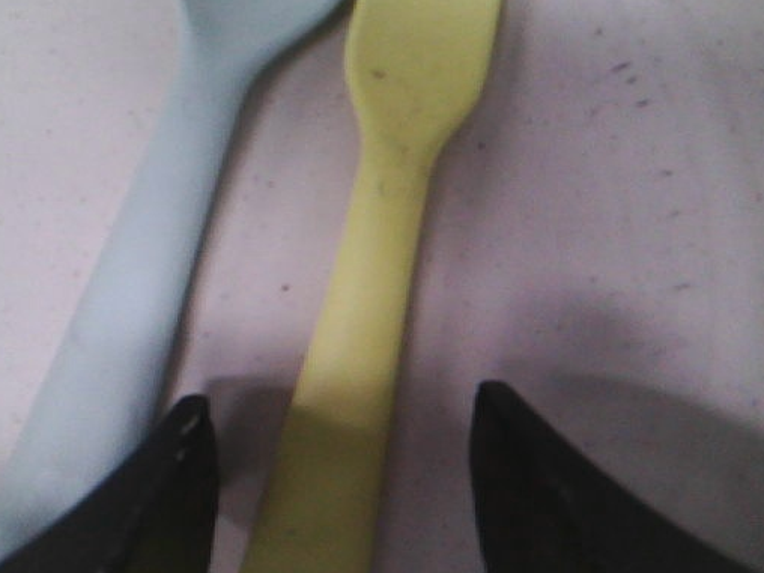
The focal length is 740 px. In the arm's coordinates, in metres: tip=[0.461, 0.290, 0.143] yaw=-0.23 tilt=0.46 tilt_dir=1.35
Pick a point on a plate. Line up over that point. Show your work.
Plate: pixel (620, 254)
Spot straight below the gripper: (355, 445)
Error right in the image ≈ 0.049 m
Error up in the image ≈ 0.031 m
Image right, in the arm's axes = (cos(yaw), sin(yaw)) = (cos(-0.23), sin(-0.23)) = (0.974, -0.228)
Image up, in the arm's axes = (-sin(yaw), cos(yaw)) = (0.228, 0.974)
Move = error right · image right + error up · image up = 0.049 · (0.974, -0.228) + 0.031 · (0.228, 0.974) = (0.055, 0.019) m
New position = tip + move = (0.461, 0.290) + (0.055, 0.019) = (0.516, 0.309) m
Distance to move = √(0.055² + 0.019²) = 0.058 m
Already lined up (within 0.02 m)? 0.058 ≥ 0.02, so no
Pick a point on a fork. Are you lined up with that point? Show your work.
Fork: pixel (426, 5)
Spot straight below the gripper: (355, 445)
Error right in the image ≈ 0.013 m
Error up in the image ≈ 0.074 m
Image right, in the arm's axes = (cos(yaw), sin(yaw)) = (cos(-0.23), sin(-0.23)) = (0.974, -0.228)
Image up, in the arm's axes = (-sin(yaw), cos(yaw)) = (0.228, 0.974)
Move = error right · image right + error up · image up = 0.013 · (0.974, -0.228) + 0.074 · (0.228, 0.974) = (0.030, 0.069) m
New position = tip + move = (0.461, 0.290) + (0.030, 0.069) = (0.491, 0.359) m
Distance to move = √(0.030² + 0.069²) = 0.075 m
Lined up (within 0.02 m)? 0.075 ≥ 0.02, so no
